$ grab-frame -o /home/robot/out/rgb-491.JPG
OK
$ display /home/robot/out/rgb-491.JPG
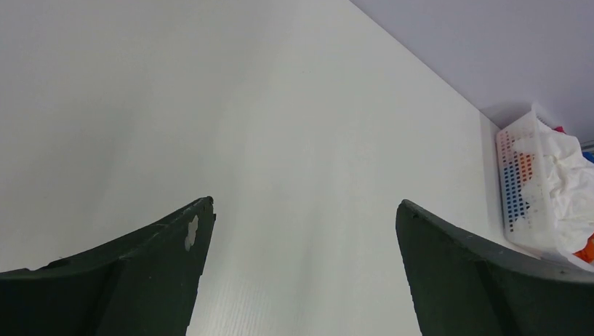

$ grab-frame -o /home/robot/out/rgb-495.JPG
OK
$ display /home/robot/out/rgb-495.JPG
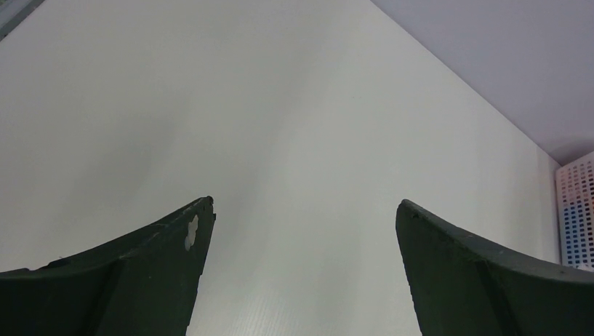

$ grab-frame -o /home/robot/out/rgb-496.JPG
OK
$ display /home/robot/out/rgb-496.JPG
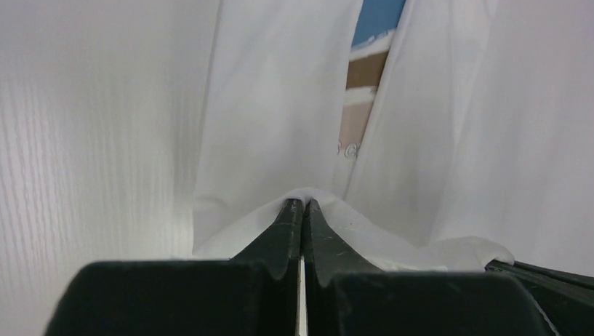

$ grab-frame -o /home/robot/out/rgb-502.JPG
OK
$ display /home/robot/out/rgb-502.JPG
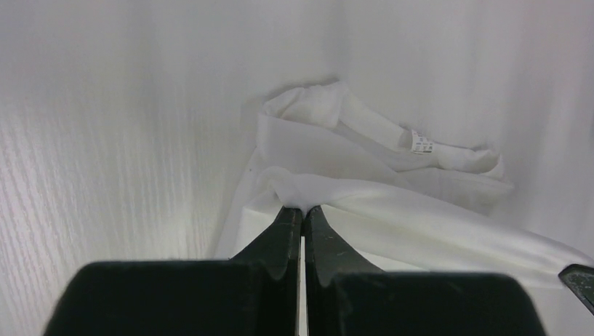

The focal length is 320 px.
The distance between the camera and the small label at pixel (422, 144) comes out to 27 centimeters.
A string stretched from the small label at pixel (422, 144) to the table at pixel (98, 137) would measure 24 centimeters.
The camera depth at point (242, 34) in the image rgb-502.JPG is 20 centimeters.
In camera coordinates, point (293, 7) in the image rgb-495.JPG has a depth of 46 centimeters.
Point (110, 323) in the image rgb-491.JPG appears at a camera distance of 7 centimeters.
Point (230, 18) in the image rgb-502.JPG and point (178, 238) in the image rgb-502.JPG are 15 centimeters apart.
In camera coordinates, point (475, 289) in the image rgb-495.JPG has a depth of 8 centimeters.
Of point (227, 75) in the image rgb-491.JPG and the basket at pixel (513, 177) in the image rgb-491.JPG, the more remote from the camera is the basket at pixel (513, 177) in the image rgb-491.JPG.
